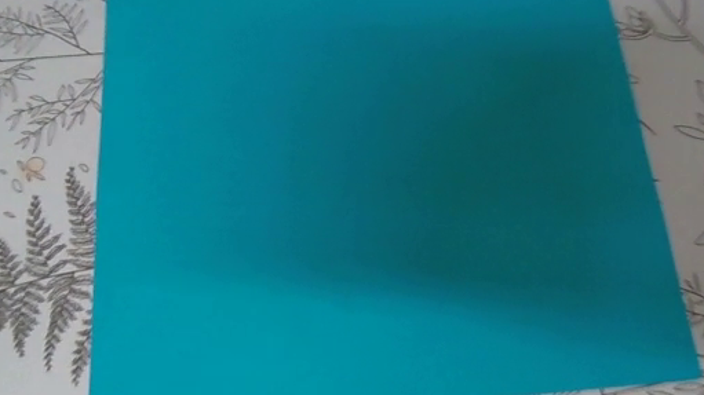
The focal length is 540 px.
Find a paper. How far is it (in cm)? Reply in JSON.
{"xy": [378, 156], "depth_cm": 18.8}
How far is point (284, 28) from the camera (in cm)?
20.8
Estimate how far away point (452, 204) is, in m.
0.179
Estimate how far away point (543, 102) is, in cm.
18.3
